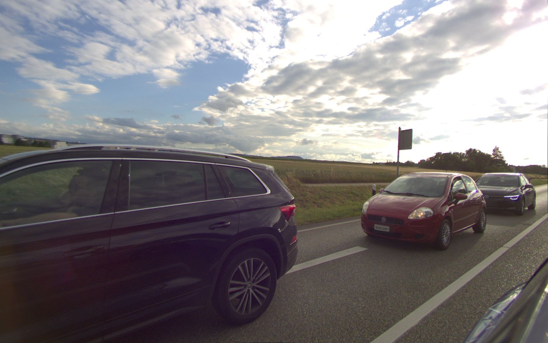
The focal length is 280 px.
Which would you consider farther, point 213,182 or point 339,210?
point 339,210

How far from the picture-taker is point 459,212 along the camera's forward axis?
5.80 m

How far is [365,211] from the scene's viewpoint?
610 centimetres

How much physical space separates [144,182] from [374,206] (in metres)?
4.83

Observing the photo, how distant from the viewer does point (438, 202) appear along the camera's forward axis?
5.45 metres

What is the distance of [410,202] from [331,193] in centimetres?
925

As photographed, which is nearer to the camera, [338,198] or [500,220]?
[500,220]

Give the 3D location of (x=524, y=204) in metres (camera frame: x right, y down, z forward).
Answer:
(8.74, 1.19, 9.74)

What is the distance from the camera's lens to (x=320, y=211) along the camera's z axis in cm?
1002

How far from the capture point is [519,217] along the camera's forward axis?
9.12 m

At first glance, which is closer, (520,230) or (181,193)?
(181,193)

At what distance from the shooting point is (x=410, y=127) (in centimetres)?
1448

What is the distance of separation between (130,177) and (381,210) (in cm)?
483

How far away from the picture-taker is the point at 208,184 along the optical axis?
8.75ft

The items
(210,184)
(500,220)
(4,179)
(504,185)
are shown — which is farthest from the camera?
(504,185)

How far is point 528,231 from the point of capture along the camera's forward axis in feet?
23.1

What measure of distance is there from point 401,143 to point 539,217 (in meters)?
6.74

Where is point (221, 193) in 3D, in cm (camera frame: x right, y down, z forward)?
(-47, 24, 274)

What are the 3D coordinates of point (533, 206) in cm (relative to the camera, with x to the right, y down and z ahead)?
(1079, 151, 1162)

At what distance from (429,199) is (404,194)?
558 millimetres

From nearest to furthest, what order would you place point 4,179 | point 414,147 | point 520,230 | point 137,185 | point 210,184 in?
point 4,179
point 137,185
point 210,184
point 520,230
point 414,147

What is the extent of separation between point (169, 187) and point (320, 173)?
19542 millimetres

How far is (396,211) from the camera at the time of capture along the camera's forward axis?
5.46 metres
